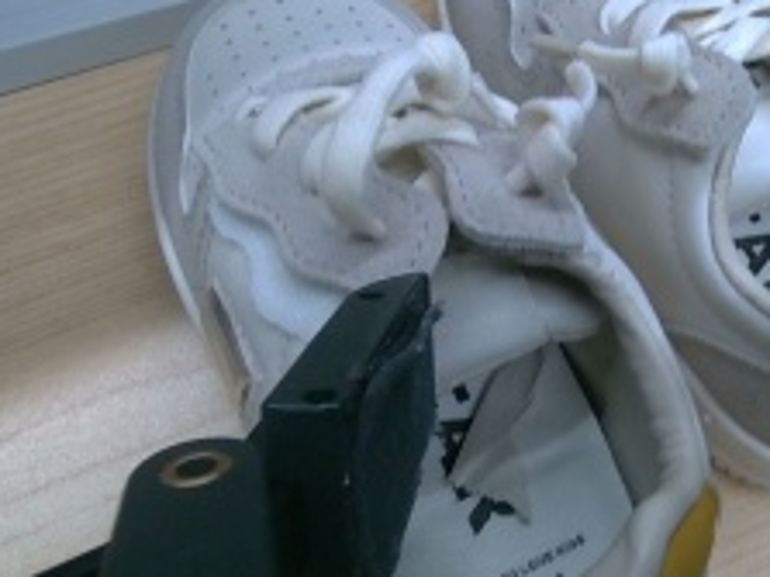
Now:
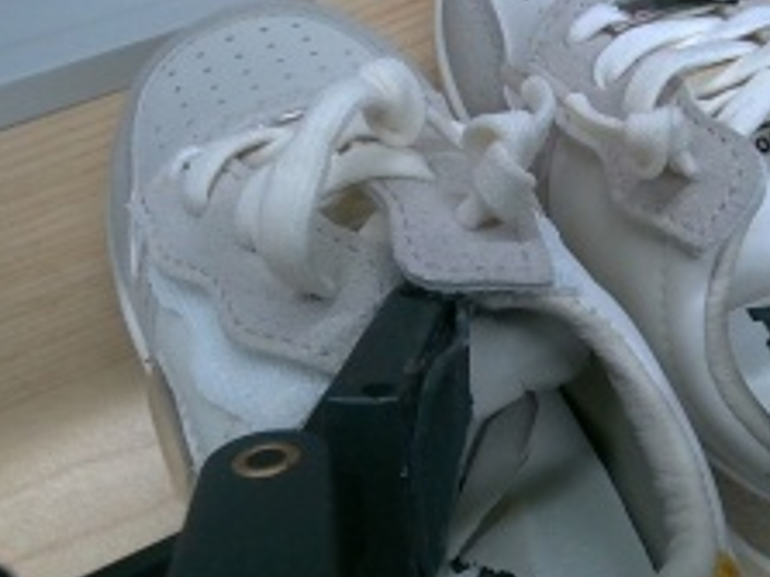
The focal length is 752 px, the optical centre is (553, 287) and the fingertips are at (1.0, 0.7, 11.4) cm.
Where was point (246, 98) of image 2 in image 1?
[299, 57]
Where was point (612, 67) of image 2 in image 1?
[616, 15]
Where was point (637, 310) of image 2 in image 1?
[647, 224]
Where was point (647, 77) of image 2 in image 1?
[650, 19]
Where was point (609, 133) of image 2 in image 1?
[622, 63]
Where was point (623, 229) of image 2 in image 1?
[633, 147]
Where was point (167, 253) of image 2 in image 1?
[232, 189]
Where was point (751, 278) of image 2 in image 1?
[744, 193]
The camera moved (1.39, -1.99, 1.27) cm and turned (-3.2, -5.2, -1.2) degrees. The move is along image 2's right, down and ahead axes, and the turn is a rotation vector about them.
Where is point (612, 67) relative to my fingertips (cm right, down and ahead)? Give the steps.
Same point in image 1: (616, 15)
Lens distortion: small
Without the rotation = (616, 15) rotated by (3.2, 5.2, 1.2) degrees = (694, -35)
Shift in y = -35 - 67 = -102 px
Pixels from centre = -35 - 287 = -322 px
Depth = (focal length * move down - pixels from centre * move ahead) / shift = (752 * (-1.99) - (-322) * 1.27) / (-102) = (-1496.48 - (-408.94)) / (-102) = -1087.54 / (-102) = 10.7 cm
Right of the camera = (x - centre x) * depth / focal length = (612 - 553) * 10.7 / 752 = 0.8 cm
Down from the camera = (y - centre y) * depth / focal length = (67 - 287) * 10.7 / 752 = -3.1 cm
Offset = (right, down, depth) - fingertips = (0.8, -3.1, 10.7) - (1.0, 0.7, 11.4) = (-0.2, -3.8, -0.7) cm
If I closed now, would that point be between the fingertips? no
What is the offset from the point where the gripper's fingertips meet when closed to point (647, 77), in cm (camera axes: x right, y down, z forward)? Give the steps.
Same point in image 1: (650, 19)
Lens distortion: small
Without the rotation = (650, 19) rotated by (3.2, 5.2, 1.2) degrees = (730, -31)
Shift in y = -31 - 77 = -108 px
Pixels from centre = -31 - 287 = -318 px
Depth = (focal length * move down - pixels from centre * move ahead) / shift = (752 * (-1.99) - (-318) * 1.27) / (-108) = (-1496.48 - (-403.86)) / (-108) = -1092.62 / (-108) = 10.1 cm
Right of the camera = (x - centre x) * depth / focal length = (647 - 553) * 10.1 / 752 = 1.3 cm
Down from the camera = (y - centre y) * depth / focal length = (77 - 287) * 10.1 / 752 = -2.8 cm
Offset = (right, down, depth) - fingertips = (1.3, -2.8, 10.1) - (1.0, 0.7, 11.4) = (0.3, -3.5, -1.3) cm
If I closed now, would that point be between the fingertips? no
